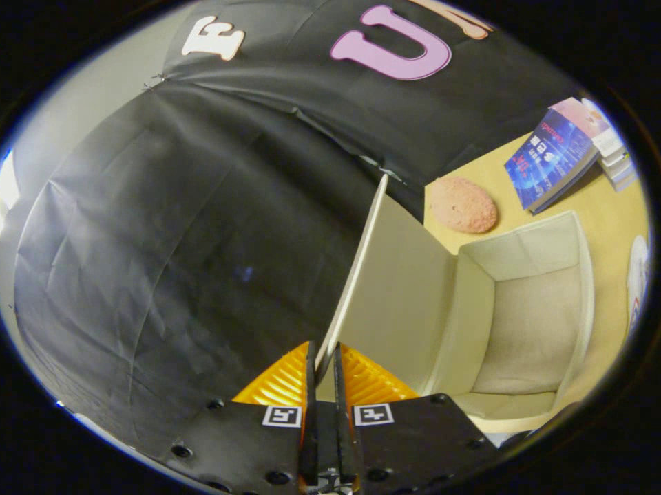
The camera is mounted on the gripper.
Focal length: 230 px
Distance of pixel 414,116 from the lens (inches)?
Estimated at 22.3 in.
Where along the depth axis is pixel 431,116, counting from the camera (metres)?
It's roughly 0.541 m from the lens.
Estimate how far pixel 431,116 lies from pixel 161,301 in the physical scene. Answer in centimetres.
The distance is about 95.0 cm.
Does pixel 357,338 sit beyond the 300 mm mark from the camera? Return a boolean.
false
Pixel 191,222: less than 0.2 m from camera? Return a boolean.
false
